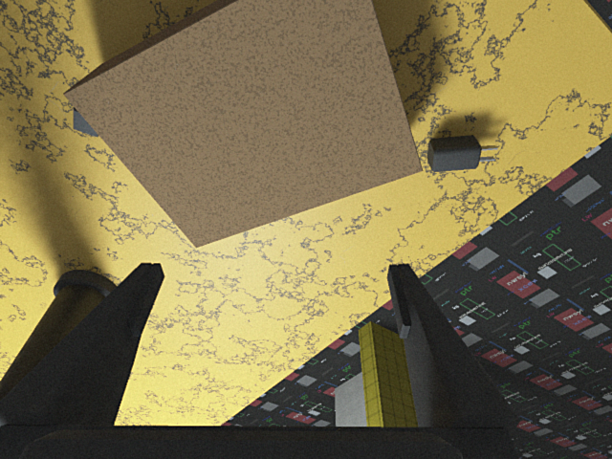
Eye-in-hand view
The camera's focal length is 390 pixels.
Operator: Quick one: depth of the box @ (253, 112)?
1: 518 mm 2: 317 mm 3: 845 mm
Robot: 2
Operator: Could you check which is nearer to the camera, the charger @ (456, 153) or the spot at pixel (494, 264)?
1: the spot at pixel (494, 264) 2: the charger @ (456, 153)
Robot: 2
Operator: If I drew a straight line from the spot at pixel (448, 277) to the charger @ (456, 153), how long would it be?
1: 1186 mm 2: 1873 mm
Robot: 1
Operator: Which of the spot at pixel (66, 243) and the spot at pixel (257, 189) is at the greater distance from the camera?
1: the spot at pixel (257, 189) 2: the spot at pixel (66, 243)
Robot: 2
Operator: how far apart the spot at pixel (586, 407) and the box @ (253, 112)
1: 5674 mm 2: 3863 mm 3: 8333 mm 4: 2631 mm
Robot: 4
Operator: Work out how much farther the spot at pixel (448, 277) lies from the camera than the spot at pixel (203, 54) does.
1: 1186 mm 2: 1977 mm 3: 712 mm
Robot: 1
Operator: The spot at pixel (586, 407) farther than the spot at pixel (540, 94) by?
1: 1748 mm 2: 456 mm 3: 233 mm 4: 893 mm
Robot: 1
